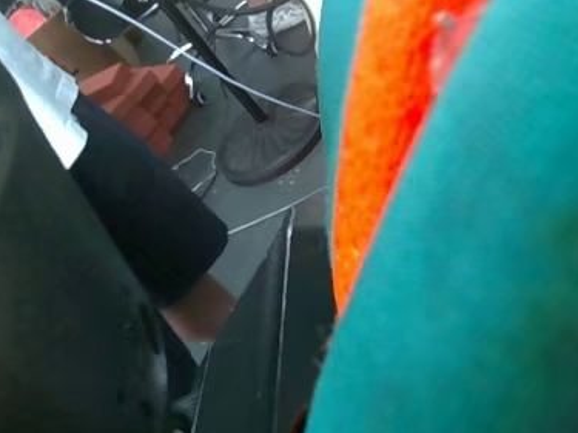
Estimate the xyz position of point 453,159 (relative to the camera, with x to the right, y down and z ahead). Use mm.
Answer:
(15, -5, 54)

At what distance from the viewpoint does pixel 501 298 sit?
53 millimetres

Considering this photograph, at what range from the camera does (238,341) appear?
7.1 cm

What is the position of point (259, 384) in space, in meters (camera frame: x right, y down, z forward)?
(-0.003, 0.017, 0.065)

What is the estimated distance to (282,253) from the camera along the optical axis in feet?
0.255

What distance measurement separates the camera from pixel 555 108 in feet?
0.157

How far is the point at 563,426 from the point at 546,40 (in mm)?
34

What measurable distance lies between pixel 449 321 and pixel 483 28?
26 mm

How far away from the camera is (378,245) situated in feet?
0.194

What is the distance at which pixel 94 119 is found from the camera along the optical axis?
29.03 inches

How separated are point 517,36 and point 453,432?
0.116 feet

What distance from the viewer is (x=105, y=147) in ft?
2.459

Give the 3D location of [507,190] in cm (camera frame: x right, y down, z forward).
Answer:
(1.9, -0.2, 5.1)

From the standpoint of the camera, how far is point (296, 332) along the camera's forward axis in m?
0.070

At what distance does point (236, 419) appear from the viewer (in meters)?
0.064
